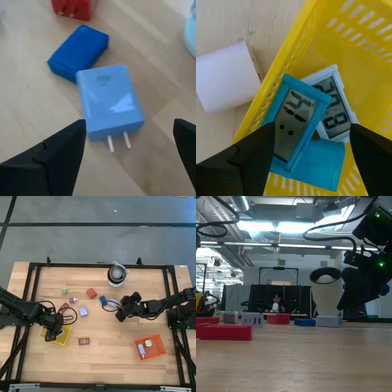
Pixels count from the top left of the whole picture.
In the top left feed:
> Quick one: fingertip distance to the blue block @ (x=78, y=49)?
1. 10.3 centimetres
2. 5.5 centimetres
1.
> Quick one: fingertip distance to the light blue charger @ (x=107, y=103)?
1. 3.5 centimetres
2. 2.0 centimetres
1.
